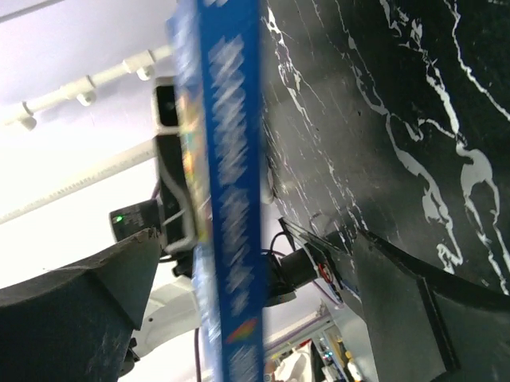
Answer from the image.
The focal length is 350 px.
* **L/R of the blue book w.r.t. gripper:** Left.
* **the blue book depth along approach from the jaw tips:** 1 inch.
